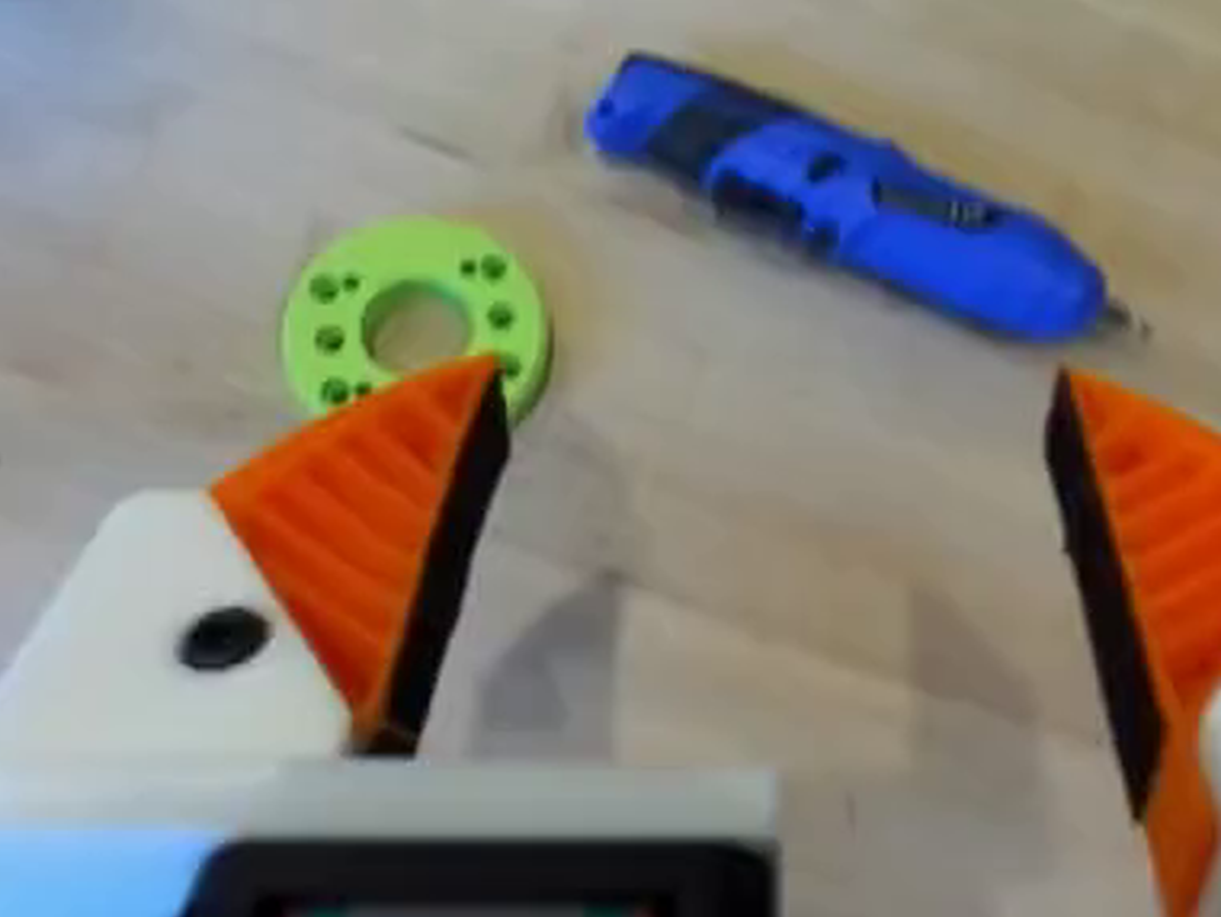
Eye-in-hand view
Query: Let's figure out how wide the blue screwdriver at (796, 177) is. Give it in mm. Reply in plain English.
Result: The blue screwdriver at (796, 177) has a width of 49 millimetres.
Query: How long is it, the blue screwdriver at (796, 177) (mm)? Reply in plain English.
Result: End to end, the blue screwdriver at (796, 177) spans about 230 millimetres.
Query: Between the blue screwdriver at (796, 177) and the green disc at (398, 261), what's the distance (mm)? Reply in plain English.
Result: From the blue screwdriver at (796, 177) to the green disc at (398, 261) it is 145 millimetres.
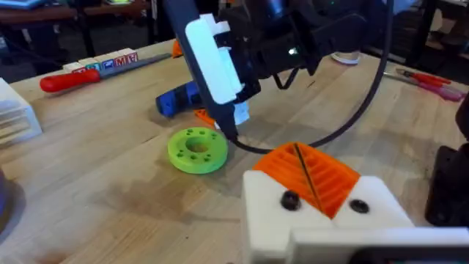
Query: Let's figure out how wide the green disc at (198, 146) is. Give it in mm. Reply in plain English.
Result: The green disc at (198, 146) has a width of 86 millimetres.
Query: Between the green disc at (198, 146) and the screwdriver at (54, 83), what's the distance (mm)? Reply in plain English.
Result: From the green disc at (198, 146) to the screwdriver at (54, 83) it is 295 millimetres.
